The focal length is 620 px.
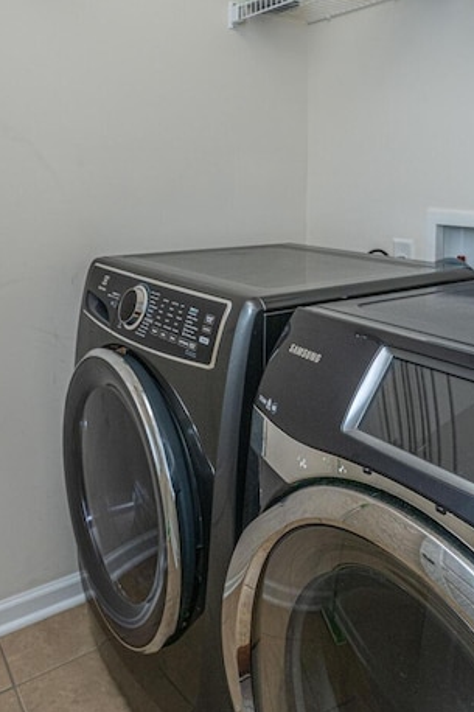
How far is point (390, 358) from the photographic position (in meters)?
0.77

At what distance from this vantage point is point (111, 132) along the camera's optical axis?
165 centimetres

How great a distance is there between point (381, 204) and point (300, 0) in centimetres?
63

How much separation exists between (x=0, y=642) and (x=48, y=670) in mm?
182

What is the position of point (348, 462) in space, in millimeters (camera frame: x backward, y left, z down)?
(-764, -132, 116)

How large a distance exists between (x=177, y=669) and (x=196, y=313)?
64cm

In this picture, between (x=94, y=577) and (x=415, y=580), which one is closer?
(x=415, y=580)

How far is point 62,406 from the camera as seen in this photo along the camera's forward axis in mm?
1764

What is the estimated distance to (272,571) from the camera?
35.9 inches

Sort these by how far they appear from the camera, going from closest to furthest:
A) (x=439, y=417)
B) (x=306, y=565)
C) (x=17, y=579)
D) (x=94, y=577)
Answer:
(x=439, y=417) → (x=306, y=565) → (x=94, y=577) → (x=17, y=579)

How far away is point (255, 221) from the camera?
77.9 inches

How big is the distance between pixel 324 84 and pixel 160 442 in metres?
1.38

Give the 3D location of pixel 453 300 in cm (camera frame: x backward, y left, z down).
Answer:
(-109, -38, -10)

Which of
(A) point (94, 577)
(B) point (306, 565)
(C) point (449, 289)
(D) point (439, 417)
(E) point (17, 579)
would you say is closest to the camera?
(D) point (439, 417)

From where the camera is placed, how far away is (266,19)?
72.1 inches

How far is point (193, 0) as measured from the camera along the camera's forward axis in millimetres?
1694

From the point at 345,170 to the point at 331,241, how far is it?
0.23 meters

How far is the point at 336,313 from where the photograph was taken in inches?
35.0

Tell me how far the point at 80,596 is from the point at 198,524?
0.97 m

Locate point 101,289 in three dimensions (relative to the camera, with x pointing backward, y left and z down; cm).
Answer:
(-144, 31, -16)

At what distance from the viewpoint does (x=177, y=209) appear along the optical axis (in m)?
1.81

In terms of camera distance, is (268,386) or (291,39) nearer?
(268,386)

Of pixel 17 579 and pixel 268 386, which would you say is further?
pixel 17 579
